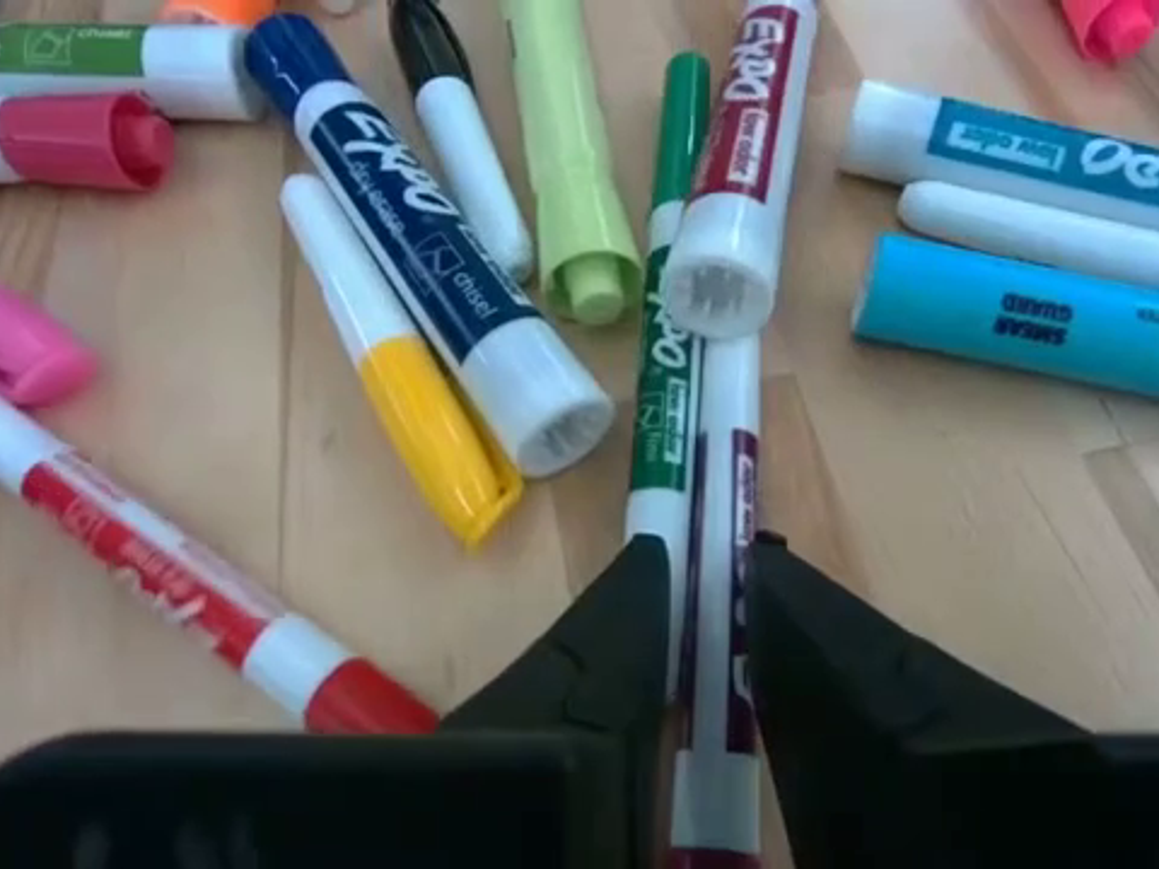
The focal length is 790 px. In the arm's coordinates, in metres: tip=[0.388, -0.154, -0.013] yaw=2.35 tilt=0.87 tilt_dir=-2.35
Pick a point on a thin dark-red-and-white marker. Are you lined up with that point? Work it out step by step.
Thin dark-red-and-white marker: at (711, 459)
Going straight down, the gripper lands at: (709, 578)
Gap right in the picture ≈ 0.000 m
Gap up in the picture ≈ 0.010 m
Picture right, in the arm's axes = (cos(yaw), sin(yaw)) = (cos(2.35), sin(2.35)) = (-0.703, 0.711)
Picture up, in the arm's axes = (-sin(yaw), cos(yaw)) = (-0.711, -0.703)
Move = gap right · picture right + gap up · picture up = 0.000 · (-0.703, 0.711) + 0.010 · (-0.711, -0.703) = (-0.007, -0.007) m
New position = tip + move = (0.388, -0.154) + (-0.007, -0.007) = (0.381, -0.161) m
Length of the move = √((-0.007)² + (-0.007)²) = 0.010 m
Lined up (within 0.02 m)? 0.010 < 0.02, so yes
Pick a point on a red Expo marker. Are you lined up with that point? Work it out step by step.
Red Expo marker: at (742, 146)
Going straight down, the gripper lands at: (709, 578)
Gap right in the picture ≈ 0.006 m
Gap up in the picture ≈ 0.053 m
Picture right, in the arm's axes = (cos(yaw), sin(yaw)) = (cos(2.35), sin(2.35)) = (-0.703, 0.711)
Picture up, in the arm's axes = (-sin(yaw), cos(yaw)) = (-0.711, -0.703)
Move = gap right · picture right + gap up · picture up = 0.006 · (-0.703, 0.711) + 0.053 · (-0.711, -0.703) = (-0.042, -0.033) m
New position = tip + move = (0.388, -0.154) + (-0.042, -0.033) = (0.346, -0.187) m
Length of the move = √((-0.042)² + (-0.033)²) = 0.053 m
Lined up (within 0.02 m)? 0.053 ≥ 0.02, so no
